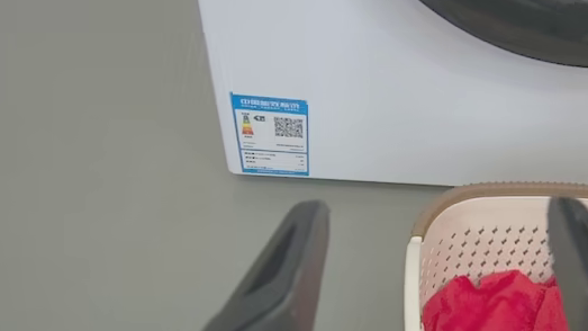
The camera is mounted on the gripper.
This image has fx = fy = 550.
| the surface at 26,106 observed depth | 72.0cm |
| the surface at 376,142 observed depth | 54.0cm |
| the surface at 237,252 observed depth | 57.9cm |
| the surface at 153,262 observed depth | 58.2cm |
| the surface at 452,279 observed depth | 50.0cm |
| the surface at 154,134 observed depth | 68.2cm |
